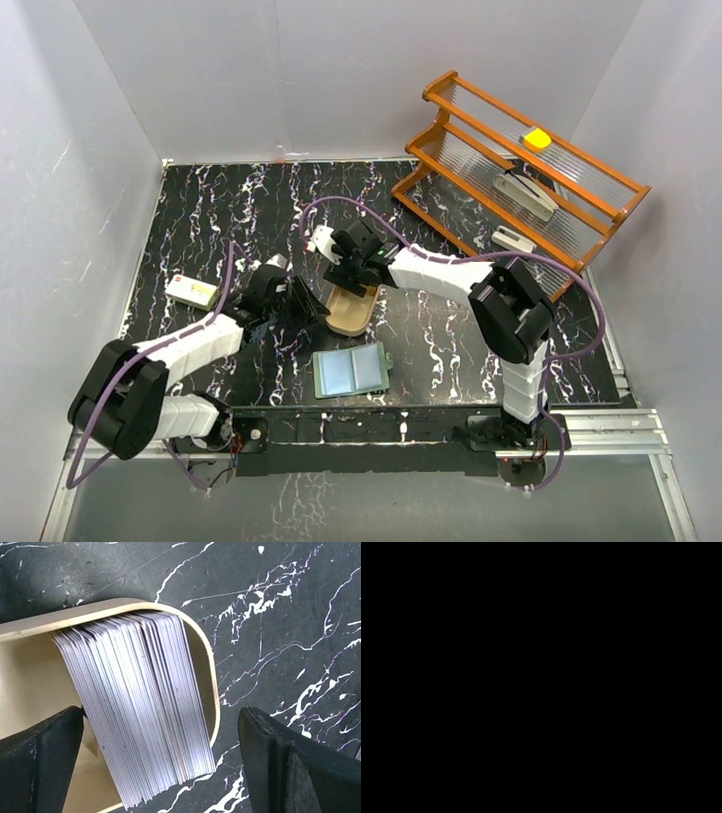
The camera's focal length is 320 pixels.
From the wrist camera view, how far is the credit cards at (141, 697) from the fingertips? About 0.019 m.
